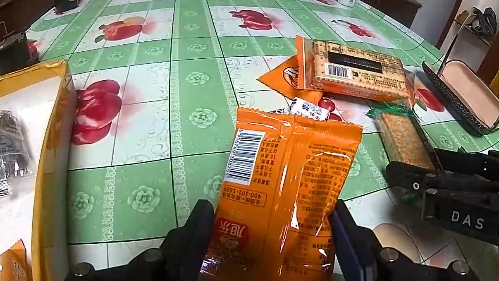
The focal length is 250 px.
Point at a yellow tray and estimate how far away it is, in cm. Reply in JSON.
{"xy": [56, 108], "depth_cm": 12.8}
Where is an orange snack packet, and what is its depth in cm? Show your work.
Location: (285, 190)
Endpoints: (220, 192), (329, 214)
Apparent size = sqrt((329 - 220)^2 + (214 - 192)^2) = 111 px
Physical size: about 5.2 cm
Distance = focal length * physical size / apparent size = 250 * 5.2 / 111 = 11.7 cm
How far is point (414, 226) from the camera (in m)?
0.165
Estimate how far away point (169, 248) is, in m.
0.078
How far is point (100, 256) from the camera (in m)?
0.113
